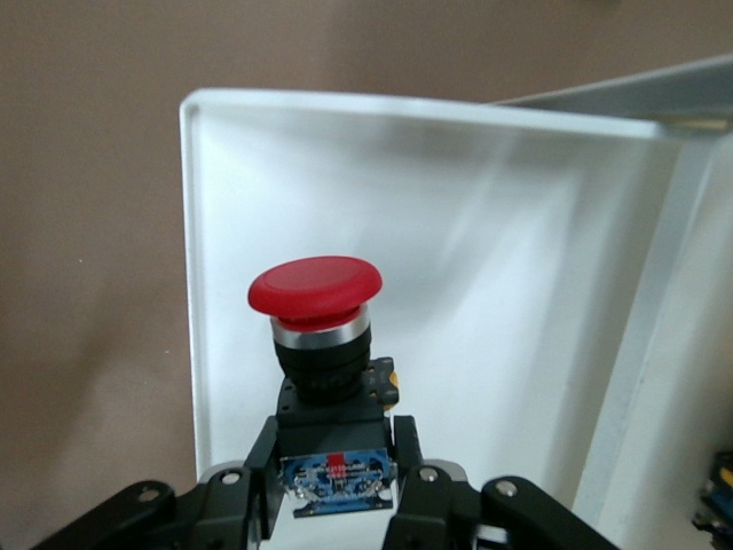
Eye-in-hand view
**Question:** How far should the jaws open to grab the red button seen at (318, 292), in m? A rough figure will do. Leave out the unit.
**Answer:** 0.04

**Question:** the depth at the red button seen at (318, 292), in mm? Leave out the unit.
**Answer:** 120

